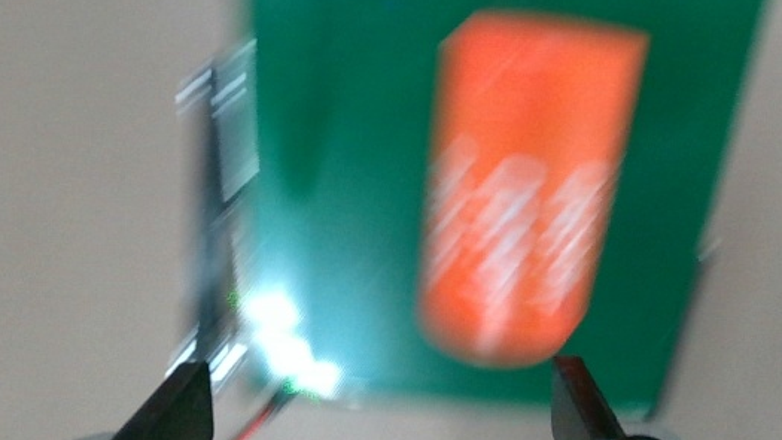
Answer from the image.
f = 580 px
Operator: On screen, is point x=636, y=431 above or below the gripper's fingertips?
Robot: below
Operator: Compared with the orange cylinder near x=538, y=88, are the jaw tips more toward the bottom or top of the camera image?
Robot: bottom
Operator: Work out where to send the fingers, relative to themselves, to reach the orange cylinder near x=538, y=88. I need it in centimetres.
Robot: 4.2 right, 8.0 up, 0.2 back
